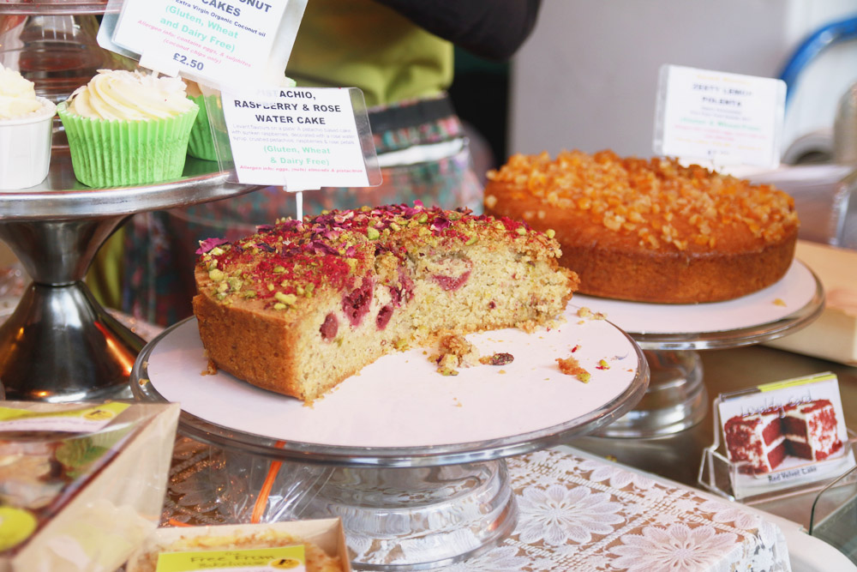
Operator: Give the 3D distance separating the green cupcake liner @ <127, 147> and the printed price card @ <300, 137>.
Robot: Approximately 100 mm.
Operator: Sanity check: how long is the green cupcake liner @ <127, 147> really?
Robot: Around 68 mm, longest side.
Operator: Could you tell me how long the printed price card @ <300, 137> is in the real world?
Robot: Around 100 mm long.
